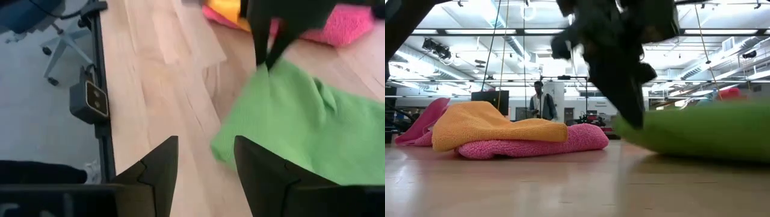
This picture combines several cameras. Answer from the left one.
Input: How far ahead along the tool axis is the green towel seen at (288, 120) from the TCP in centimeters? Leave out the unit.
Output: 11.8
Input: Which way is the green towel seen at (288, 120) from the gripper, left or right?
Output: right
